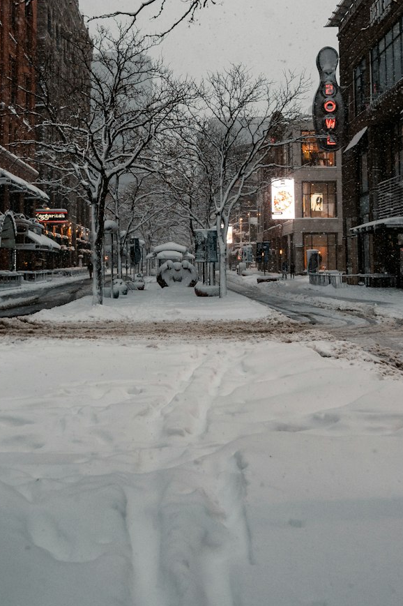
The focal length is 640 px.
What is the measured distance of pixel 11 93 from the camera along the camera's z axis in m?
41.3

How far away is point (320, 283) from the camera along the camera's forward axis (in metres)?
37.8

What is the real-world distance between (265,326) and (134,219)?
44176 millimetres

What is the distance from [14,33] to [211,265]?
2642cm

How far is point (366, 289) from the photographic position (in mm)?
32847

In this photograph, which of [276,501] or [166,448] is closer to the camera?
[276,501]

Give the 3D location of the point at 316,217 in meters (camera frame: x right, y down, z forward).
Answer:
(10.55, -7.99, 58.83)

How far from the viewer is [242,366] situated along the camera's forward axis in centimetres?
836

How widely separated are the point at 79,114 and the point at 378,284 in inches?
748

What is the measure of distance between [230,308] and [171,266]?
49.5 feet

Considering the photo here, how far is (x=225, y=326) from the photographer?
1479 centimetres

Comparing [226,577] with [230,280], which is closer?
[226,577]

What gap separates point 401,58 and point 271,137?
8219 mm

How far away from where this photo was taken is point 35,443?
480 cm

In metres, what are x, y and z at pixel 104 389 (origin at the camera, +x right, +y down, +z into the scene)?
(-1.02, 0.87, 6.76)

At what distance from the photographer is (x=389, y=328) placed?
48.0 feet

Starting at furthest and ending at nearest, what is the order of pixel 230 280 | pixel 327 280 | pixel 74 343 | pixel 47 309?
pixel 230 280, pixel 327 280, pixel 47 309, pixel 74 343

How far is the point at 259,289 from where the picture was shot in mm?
37105

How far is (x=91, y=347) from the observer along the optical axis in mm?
10028

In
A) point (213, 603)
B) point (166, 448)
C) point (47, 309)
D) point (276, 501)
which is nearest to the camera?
point (213, 603)

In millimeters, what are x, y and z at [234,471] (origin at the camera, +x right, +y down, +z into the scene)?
(196, 1031, 4219)

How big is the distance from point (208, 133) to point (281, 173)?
28578 millimetres
